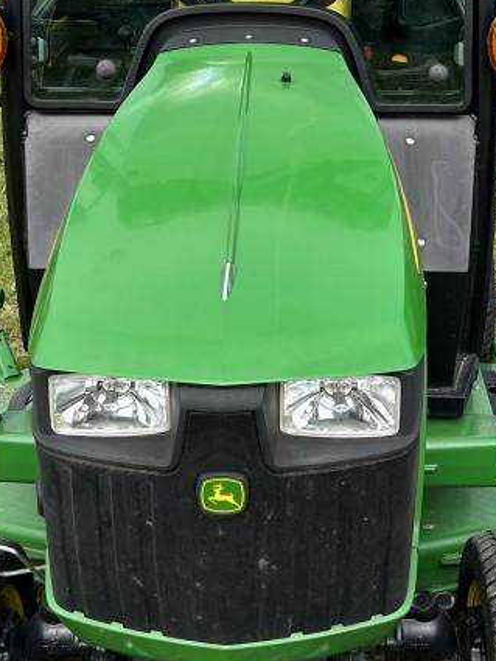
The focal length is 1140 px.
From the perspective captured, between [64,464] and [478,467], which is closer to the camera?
[64,464]

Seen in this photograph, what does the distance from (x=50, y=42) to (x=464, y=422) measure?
137cm

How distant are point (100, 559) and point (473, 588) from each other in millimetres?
803

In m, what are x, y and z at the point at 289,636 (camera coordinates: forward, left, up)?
(1.93, -0.07, -0.48)

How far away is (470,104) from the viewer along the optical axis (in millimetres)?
2722

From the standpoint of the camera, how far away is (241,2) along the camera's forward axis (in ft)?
8.27

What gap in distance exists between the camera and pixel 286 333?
1771mm

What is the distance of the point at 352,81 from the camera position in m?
2.36

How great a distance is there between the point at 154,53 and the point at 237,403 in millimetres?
1076

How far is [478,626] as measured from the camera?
223 cm

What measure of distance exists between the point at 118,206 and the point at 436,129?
1.03m

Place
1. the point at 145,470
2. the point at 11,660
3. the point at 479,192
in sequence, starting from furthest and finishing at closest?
the point at 479,192 → the point at 11,660 → the point at 145,470

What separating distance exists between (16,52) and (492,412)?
1481 mm

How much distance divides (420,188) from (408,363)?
102 centimetres

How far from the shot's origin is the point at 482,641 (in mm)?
2207

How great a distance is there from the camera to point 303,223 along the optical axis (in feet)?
6.30

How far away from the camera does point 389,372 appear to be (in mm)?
1795

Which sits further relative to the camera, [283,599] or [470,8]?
[470,8]

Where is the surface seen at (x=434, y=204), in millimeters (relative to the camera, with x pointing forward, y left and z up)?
(2746, -452, 305)

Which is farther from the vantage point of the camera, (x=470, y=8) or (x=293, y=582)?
(x=470, y=8)

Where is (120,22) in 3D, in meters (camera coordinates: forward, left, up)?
(2.73, 0.31, 0.75)

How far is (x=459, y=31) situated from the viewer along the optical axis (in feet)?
8.80

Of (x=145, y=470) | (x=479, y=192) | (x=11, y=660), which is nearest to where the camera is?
(x=145, y=470)
